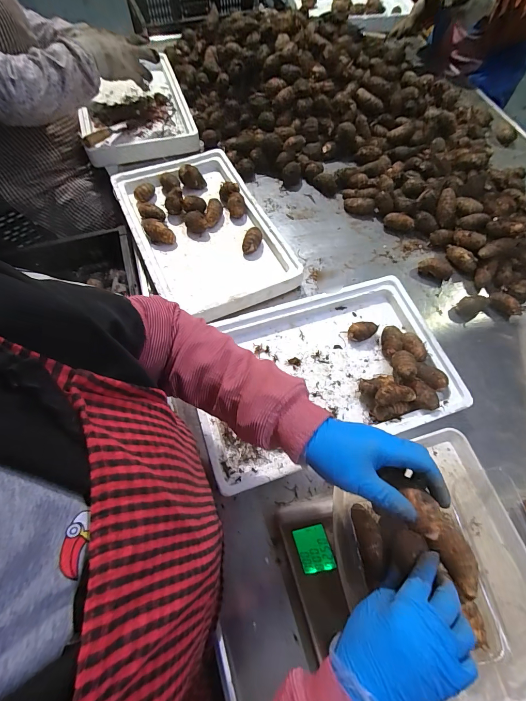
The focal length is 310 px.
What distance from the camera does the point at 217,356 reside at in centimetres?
34.8

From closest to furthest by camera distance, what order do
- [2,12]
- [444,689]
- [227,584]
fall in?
[444,689] < [227,584] < [2,12]

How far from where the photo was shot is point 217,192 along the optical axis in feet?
2.692

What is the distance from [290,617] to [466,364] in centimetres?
56.2

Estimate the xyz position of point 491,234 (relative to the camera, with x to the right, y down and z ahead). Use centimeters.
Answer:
(51.8, -26.4, 71.5)

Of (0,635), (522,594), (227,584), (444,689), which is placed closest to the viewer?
(0,635)

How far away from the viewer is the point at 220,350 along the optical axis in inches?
13.82

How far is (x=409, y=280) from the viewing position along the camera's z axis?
0.735 m

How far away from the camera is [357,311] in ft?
2.187

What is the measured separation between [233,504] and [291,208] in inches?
27.79

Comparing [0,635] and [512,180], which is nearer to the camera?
[0,635]

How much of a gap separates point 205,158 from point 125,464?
86.0 centimetres

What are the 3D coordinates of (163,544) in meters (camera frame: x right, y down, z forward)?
(-0.069, 0.134, 0.217)

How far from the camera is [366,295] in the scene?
0.664 m

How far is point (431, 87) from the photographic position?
933 millimetres

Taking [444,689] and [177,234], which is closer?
[444,689]

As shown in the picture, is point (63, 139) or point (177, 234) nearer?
point (177, 234)

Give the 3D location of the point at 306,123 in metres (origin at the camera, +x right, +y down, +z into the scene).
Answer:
(0.121, -0.638, 0.884)

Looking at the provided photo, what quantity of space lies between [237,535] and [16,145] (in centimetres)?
101.2

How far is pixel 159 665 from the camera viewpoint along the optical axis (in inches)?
7.79

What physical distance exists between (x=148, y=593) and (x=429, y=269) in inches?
30.24

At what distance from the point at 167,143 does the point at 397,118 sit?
2.166 ft

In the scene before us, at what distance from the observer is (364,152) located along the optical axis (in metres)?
0.895
